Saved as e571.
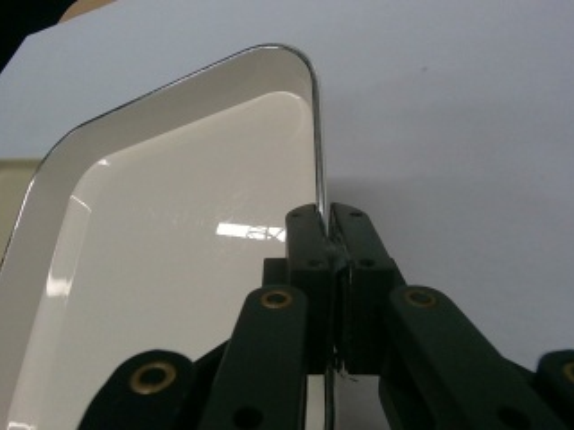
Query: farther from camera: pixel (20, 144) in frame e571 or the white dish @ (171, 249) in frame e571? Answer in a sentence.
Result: My answer is pixel (20, 144) in frame e571.
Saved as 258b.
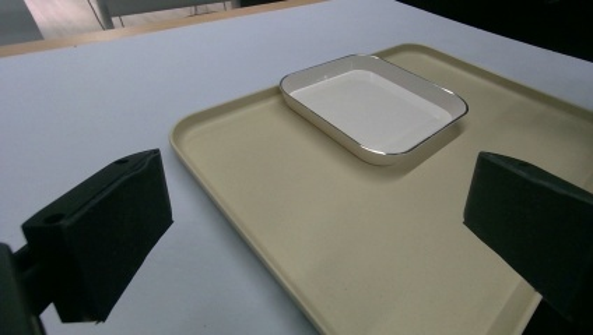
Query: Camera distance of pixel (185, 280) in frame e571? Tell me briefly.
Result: Somewhere near 14.1cm.
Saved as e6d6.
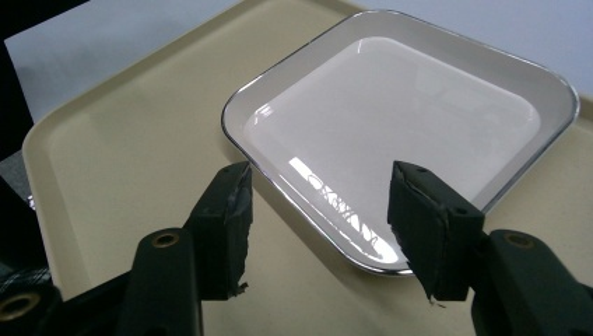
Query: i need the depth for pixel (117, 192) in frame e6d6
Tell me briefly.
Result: 19.8cm from the camera.
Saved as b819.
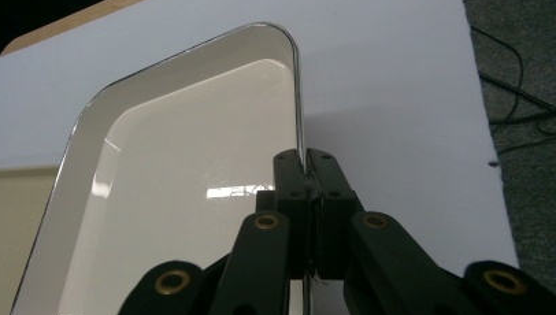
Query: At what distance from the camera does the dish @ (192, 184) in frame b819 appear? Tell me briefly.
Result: 15.0cm, roughly.
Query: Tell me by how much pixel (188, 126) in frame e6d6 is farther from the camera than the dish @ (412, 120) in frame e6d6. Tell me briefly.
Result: by 3.6cm
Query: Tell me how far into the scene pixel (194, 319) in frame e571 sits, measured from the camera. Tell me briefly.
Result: 13.2cm or so.
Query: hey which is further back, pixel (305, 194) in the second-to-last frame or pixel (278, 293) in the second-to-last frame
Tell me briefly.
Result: Probably pixel (305, 194) in the second-to-last frame.
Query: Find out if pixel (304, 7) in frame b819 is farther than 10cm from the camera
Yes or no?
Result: yes
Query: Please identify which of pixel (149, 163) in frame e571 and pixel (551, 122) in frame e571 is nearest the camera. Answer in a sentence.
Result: Pixel (551, 122) in frame e571 is closer to the camera.
